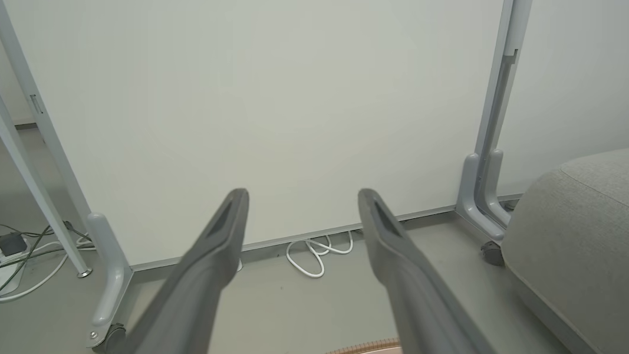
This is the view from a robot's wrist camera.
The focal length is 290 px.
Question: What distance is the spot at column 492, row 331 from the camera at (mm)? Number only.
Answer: 585

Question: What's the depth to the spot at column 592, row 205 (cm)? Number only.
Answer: 42.7

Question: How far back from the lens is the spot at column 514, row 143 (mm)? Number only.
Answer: 800

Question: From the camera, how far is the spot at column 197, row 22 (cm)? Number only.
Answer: 51.6

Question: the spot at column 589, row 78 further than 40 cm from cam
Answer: Yes.

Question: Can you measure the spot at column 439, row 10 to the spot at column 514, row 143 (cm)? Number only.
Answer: 44.3

